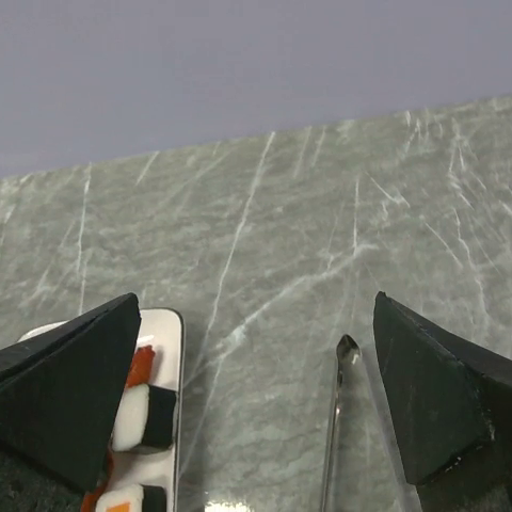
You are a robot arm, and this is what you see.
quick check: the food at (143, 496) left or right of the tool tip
Left.
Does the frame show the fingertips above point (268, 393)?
Yes.
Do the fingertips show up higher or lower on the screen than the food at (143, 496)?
Higher.
